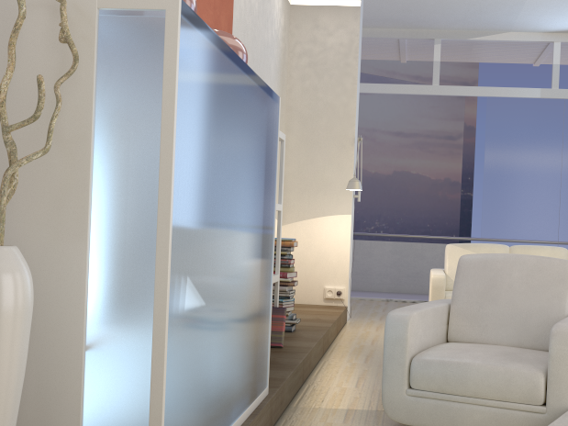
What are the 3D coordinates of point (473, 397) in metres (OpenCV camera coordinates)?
(0.87, 0.85, 3.65)

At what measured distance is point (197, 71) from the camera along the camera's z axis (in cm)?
240

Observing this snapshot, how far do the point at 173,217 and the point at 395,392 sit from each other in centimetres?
200

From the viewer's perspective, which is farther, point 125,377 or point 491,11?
point 491,11

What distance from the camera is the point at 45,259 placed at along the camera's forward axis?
2.24 meters

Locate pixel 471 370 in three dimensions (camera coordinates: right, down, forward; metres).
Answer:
(0.85, 0.72, 3.65)

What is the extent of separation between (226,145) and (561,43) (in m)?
8.89

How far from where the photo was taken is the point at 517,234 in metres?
10.4

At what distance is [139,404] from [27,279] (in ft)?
1.51

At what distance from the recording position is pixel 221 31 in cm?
330

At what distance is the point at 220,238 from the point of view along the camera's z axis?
2.76m

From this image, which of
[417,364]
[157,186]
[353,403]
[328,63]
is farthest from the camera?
[328,63]

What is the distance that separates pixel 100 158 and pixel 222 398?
1.07 meters

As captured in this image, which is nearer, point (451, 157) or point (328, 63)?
point (328, 63)

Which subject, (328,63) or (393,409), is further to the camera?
(328,63)

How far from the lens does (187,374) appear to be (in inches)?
95.1

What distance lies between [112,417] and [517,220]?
8943 millimetres

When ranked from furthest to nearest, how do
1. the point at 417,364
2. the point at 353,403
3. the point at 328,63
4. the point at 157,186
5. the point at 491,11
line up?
the point at 491,11
the point at 328,63
the point at 353,403
the point at 417,364
the point at 157,186

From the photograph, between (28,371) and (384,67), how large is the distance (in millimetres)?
15319

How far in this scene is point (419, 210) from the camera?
665 inches

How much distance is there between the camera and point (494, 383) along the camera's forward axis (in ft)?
11.8

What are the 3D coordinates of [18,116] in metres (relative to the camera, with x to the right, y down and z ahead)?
(-0.71, -0.26, 2.26)

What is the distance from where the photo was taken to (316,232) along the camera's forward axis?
27.0 feet
